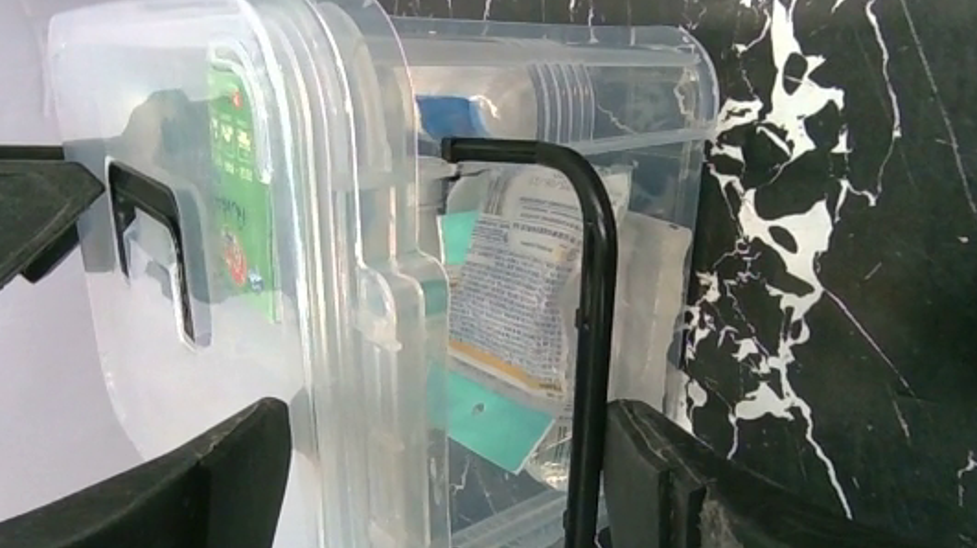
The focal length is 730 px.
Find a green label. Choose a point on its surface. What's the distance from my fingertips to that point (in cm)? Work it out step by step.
Where the fingertips would meet: at (447, 412), depth ≈ 14.9 cm
Green label: at (247, 260), depth ≈ 15.4 cm
Ahead = object depth - fingertip depth = 15.4 - 14.9 = 0.5 cm
Right of the fingertips ≈ -4.3 cm
Down from the fingertips ≈ -3.2 cm
Distance = sqrt(ahead^2 + right^2 + down^2) = sqrt(0.5^2 + (-4.3)^2 + (-3.2)^2) = 5.4 cm
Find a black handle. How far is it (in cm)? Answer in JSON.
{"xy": [598, 263], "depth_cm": 14.5}
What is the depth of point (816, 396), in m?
0.199
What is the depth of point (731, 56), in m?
0.197
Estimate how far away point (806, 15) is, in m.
0.178
